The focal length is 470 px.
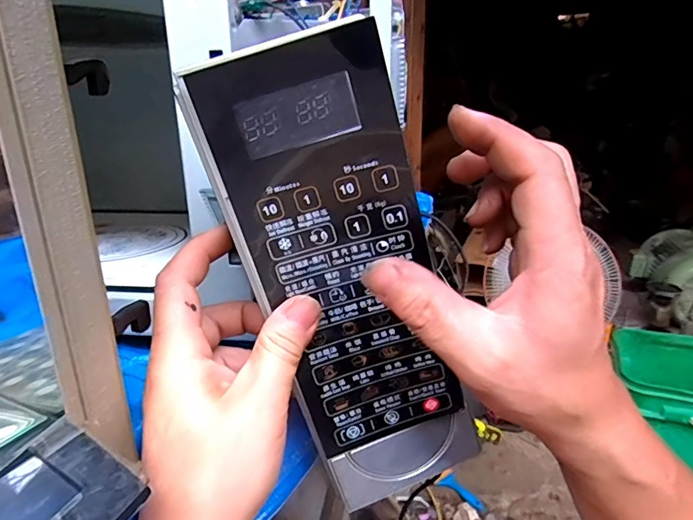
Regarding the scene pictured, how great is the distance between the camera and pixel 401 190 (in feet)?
0.718

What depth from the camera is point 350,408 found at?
26.2 cm

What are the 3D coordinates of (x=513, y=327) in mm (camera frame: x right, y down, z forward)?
(67, 27, 188)

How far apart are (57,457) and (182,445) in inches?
1.72

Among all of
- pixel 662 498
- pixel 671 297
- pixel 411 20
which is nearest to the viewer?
pixel 662 498

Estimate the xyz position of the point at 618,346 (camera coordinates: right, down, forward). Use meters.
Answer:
(0.796, 0.252, 1.375)

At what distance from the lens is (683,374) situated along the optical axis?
4.323 ft

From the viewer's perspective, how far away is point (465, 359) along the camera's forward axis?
0.609 ft

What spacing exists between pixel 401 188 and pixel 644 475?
0.548 feet

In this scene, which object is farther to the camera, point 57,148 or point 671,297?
point 671,297

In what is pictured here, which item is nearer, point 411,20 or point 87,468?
point 87,468

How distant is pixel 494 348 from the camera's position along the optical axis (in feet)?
0.604

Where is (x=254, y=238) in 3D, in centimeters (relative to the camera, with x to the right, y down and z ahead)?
(-4.5, -1.1, 22.8)

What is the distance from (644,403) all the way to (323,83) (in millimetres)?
1234

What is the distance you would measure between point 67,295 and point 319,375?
12.8 cm

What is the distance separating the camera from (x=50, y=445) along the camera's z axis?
0.559 feet

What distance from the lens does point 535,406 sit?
0.617 feet

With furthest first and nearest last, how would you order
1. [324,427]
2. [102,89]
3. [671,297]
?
[671,297] > [324,427] > [102,89]

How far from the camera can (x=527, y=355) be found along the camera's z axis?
0.184 meters

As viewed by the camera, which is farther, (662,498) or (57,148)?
(662,498)

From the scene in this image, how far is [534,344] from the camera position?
18.5cm

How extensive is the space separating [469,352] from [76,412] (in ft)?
0.509

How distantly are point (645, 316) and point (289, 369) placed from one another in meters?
2.381
